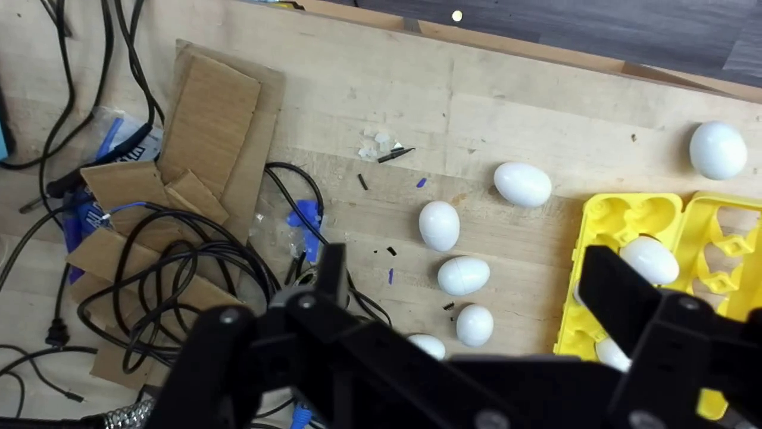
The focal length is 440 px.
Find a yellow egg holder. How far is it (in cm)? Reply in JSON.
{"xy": [622, 216], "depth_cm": 48.5}
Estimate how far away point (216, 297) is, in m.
0.539
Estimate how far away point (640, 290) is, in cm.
12.6
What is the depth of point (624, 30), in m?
1.309
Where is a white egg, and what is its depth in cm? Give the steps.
Position in the image: (437, 219)
Endpoints: (439, 201), (439, 251)
Apparent span = 251 − 201 = 50 px
Physical span ≈ 5.7 cm
Depth = focal length × physical span ÷ apparent span = 440 × 5.7 ÷ 50 = 50.2 cm
